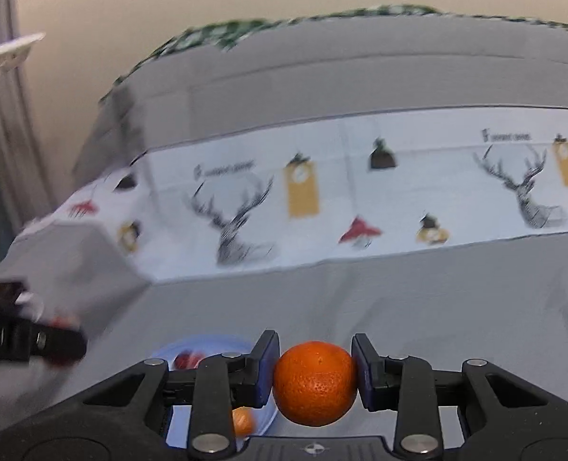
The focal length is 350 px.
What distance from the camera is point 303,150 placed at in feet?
2.377

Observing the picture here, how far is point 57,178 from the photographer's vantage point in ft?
3.435

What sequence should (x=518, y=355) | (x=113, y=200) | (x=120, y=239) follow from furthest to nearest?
(x=113, y=200)
(x=120, y=239)
(x=518, y=355)

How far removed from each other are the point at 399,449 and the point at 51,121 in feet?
4.208

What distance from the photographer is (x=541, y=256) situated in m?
0.510

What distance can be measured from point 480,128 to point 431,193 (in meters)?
0.199

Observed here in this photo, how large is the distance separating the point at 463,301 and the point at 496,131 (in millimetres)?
437

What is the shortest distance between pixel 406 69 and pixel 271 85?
0.968 ft

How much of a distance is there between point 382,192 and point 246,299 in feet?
1.125

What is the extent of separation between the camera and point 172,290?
626mm

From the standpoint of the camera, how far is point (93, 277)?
52.2 cm

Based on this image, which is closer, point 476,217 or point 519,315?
point 519,315

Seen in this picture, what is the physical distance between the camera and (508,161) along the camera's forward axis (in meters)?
0.655

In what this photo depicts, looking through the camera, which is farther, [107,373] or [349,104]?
[349,104]

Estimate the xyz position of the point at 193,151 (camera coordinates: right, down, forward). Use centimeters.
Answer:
(-19.8, -17.4, 74.8)

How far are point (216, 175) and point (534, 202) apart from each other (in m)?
0.691

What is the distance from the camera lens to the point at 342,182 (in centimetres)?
70.9

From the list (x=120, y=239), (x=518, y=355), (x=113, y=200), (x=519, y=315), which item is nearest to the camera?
(x=518, y=355)

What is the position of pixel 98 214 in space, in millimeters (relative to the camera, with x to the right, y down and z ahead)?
(-364, -36, 628)

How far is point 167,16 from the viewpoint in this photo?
82.4 centimetres

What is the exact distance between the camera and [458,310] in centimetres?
44.8

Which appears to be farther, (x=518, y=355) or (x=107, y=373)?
(x=107, y=373)

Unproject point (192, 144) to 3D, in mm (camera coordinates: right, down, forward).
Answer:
(-201, -189, 748)
